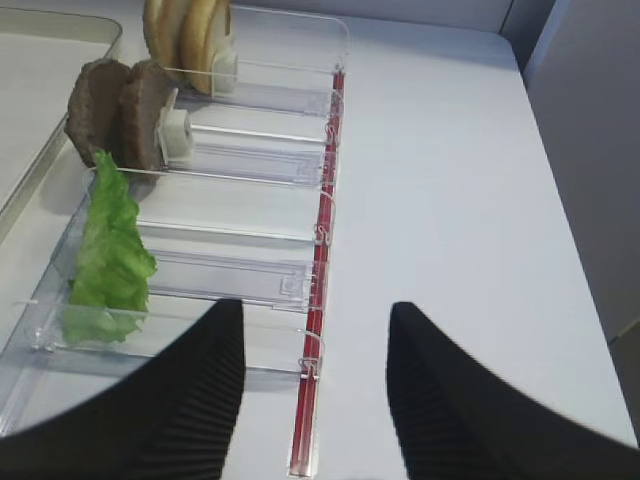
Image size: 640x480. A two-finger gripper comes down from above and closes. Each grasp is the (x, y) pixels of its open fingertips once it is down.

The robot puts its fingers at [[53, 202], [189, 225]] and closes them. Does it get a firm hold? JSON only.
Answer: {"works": true}

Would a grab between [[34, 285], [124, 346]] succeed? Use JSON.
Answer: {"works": false, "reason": "slips"}

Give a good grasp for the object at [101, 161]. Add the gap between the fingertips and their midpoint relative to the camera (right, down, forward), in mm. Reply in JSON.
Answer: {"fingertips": [[81, 203], [171, 248]], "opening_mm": 64, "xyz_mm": [-112, 0, 279]}

